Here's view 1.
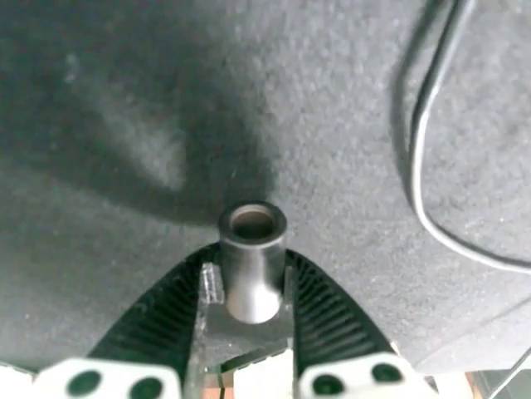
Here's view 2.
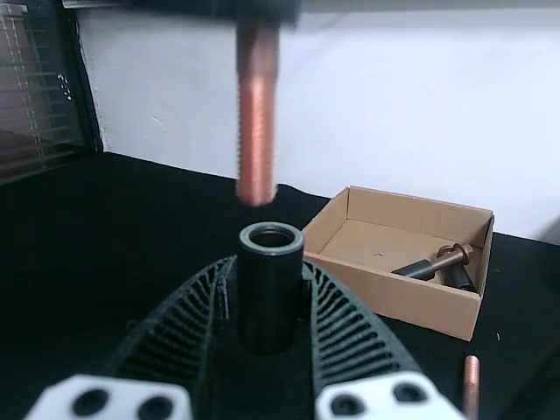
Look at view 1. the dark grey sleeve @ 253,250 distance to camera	10.3 cm
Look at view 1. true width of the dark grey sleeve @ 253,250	2.0 cm
